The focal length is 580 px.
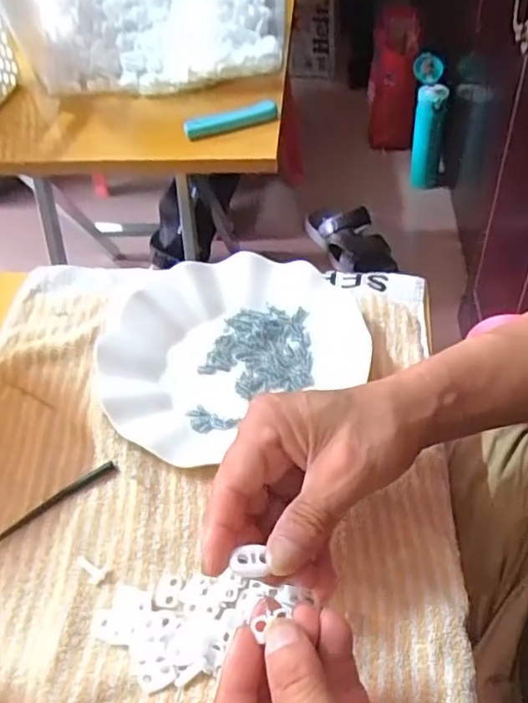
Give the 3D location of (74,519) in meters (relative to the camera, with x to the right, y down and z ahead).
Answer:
(-0.114, 0.107, 0.363)

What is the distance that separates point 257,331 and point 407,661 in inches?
9.74

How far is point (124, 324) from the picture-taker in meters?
0.45

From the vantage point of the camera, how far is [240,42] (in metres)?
0.71

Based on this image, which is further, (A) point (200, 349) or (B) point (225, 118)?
(B) point (225, 118)

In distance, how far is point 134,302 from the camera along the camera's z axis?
45.4 cm

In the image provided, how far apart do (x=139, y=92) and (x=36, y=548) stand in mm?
534

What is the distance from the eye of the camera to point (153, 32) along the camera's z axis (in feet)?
2.49

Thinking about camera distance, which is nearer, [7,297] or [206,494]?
[206,494]

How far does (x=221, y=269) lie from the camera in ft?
1.54

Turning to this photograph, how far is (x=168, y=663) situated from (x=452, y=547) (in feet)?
0.56

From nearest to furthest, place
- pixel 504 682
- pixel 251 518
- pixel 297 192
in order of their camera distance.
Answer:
pixel 251 518
pixel 504 682
pixel 297 192

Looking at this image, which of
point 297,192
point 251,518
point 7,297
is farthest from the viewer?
point 297,192

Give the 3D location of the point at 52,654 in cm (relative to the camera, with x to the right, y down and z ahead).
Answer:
(-11.2, 16.4, 30.5)

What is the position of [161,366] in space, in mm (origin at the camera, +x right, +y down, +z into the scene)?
(-70, 16, 432)

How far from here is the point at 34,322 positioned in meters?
0.48

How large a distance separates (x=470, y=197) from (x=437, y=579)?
4.270 ft

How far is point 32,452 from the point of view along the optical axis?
402 millimetres

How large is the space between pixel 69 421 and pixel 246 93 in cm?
46.1

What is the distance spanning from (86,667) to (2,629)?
0.06 m

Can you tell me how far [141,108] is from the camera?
28.15 inches

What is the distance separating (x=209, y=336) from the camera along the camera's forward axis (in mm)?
447

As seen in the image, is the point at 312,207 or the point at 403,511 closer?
the point at 403,511
